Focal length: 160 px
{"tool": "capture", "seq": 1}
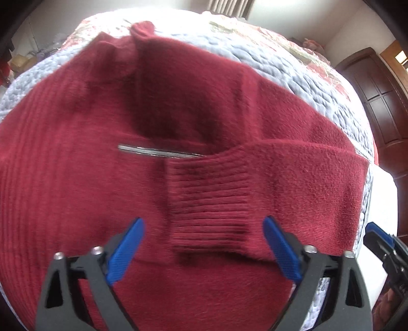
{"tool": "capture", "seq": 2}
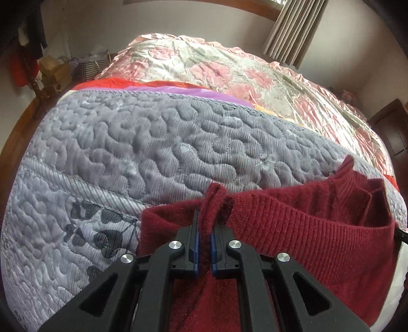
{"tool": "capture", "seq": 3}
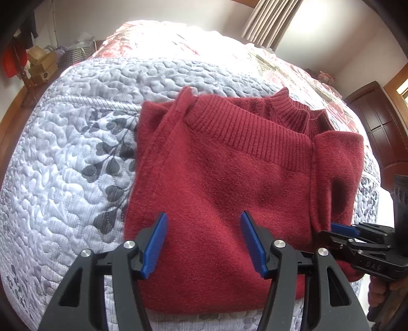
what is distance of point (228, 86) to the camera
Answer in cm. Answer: 22.5 cm
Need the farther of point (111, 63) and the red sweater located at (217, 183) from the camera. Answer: Point (111, 63)
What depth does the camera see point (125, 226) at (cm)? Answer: 12.5 cm
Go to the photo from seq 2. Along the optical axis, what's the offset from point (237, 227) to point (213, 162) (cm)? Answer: 3.2 cm
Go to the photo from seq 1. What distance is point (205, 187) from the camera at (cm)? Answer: 11.9 cm
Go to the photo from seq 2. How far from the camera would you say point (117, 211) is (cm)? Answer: 11.9 cm
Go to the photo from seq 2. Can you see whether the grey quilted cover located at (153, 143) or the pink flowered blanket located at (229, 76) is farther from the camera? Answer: The pink flowered blanket
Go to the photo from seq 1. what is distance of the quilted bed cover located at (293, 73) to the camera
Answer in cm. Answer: 14.4 cm
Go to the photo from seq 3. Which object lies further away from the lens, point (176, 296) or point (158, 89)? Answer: Point (158, 89)
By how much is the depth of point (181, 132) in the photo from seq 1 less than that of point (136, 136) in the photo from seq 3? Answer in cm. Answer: 6.5 cm
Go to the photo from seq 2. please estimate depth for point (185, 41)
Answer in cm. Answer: 64.8 cm
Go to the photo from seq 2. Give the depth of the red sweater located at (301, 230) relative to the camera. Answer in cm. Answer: 10.9 cm
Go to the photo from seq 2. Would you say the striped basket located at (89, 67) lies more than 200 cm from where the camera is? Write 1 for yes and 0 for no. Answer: 0
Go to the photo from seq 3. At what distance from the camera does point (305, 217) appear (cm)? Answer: 17.0 cm
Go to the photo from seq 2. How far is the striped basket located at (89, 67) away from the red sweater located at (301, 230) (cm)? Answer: 190.3 cm
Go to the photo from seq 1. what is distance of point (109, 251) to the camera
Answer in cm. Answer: 6.3 cm
